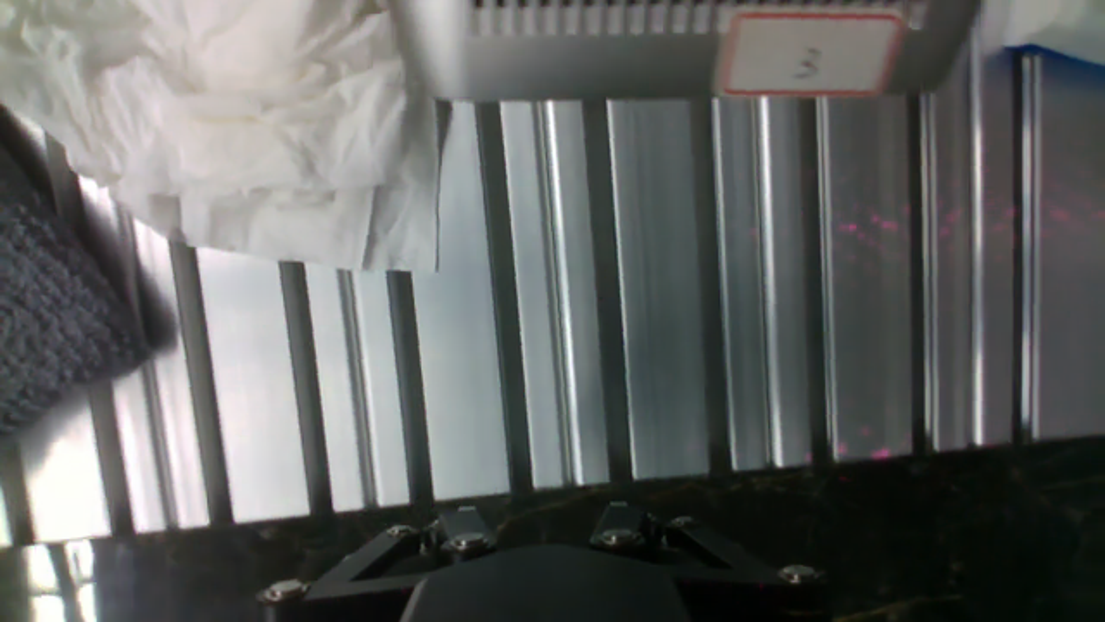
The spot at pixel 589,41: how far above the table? 18.5 cm
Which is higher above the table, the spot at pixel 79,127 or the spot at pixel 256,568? The spot at pixel 79,127
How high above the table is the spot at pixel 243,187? 2.1 cm
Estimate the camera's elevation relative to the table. 29.8 cm
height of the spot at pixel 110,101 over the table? 2.1 cm
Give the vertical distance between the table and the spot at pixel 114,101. 2.1 cm
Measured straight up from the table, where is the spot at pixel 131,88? 2.1 cm
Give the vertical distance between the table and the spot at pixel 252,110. 2.5 cm
